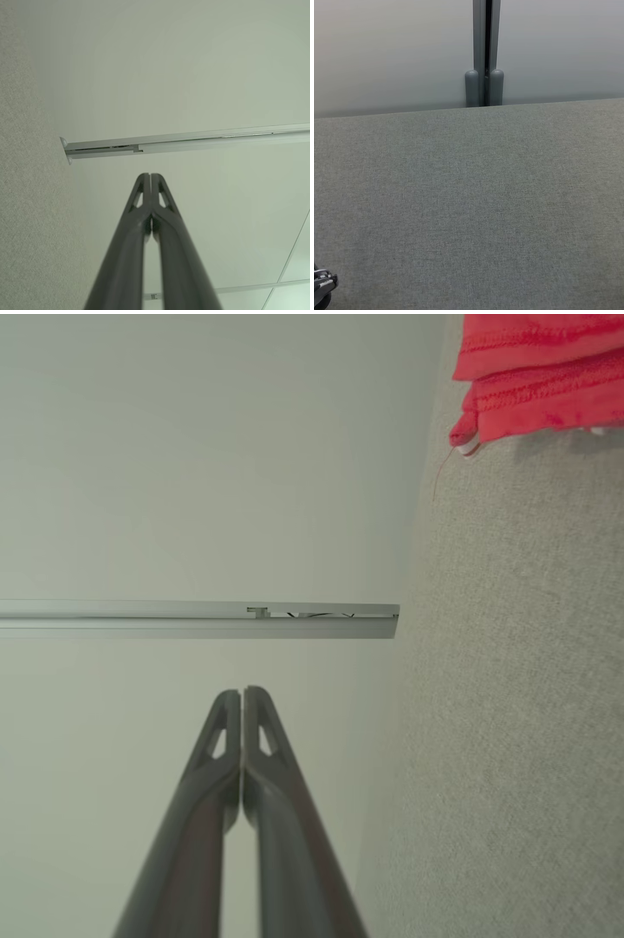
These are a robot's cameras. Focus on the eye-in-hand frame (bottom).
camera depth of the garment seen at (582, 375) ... 15.6 centimetres
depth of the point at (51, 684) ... 65.5 centimetres
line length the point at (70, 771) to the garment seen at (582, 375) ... 85.5 centimetres
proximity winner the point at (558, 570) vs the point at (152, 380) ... the point at (558, 570)
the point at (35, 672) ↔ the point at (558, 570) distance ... 71.8 centimetres
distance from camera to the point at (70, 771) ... 72.1 centimetres
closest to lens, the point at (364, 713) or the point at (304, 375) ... the point at (304, 375)
